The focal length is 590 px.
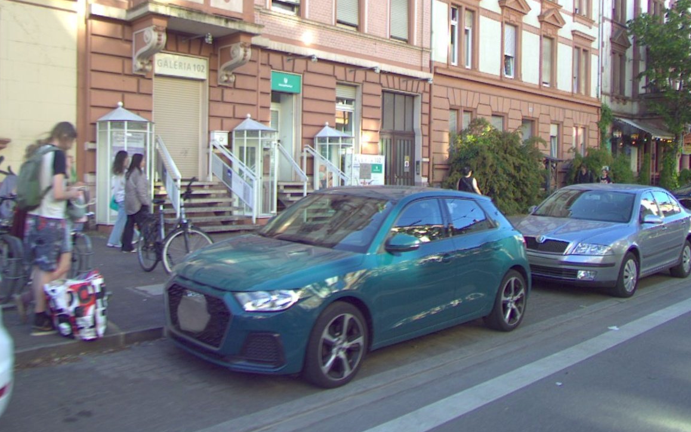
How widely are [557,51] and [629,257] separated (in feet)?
67.3

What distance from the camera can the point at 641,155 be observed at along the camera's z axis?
33.6 m

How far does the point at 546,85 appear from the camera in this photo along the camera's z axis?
2550cm

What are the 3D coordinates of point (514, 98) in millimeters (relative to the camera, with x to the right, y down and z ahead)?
(6573, -4485, 23997)

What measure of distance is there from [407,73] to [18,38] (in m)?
11.9

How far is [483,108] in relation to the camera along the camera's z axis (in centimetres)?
2239

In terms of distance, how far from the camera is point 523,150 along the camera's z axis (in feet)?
70.0

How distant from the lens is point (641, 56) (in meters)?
33.2

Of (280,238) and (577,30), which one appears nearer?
(280,238)

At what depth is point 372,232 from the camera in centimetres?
512

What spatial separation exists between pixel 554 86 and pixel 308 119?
1435 centimetres

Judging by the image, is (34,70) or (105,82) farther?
(105,82)

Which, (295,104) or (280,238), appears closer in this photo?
(280,238)

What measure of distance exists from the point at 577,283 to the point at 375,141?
392 inches

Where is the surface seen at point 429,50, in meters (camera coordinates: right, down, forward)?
(2.74, -5.28, 19.76)

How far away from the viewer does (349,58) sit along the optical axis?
16.8 m

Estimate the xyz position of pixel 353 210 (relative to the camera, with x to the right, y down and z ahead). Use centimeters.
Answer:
(8, -7, 631)

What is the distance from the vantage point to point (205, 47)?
523 inches

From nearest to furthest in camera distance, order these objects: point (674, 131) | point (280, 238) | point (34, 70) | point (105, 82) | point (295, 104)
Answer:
point (280, 238)
point (34, 70)
point (105, 82)
point (295, 104)
point (674, 131)

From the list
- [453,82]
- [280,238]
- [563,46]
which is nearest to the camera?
[280,238]

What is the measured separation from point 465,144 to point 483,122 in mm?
2160

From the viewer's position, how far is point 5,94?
33.6 ft

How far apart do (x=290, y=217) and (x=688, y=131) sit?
107 ft
